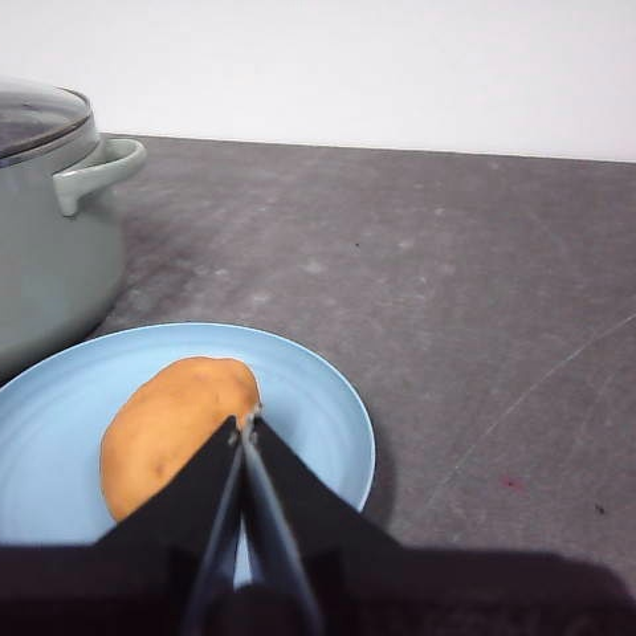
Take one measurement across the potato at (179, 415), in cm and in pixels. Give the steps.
Actual size ~ 8.1 cm
Edge pixels: (101, 477), (244, 364)
Size in the image = sqrt((244 - 101)**2 + (477 - 364)**2) = 182 px
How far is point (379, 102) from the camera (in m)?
0.737
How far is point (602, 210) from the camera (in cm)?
54.7
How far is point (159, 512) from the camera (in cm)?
8.8
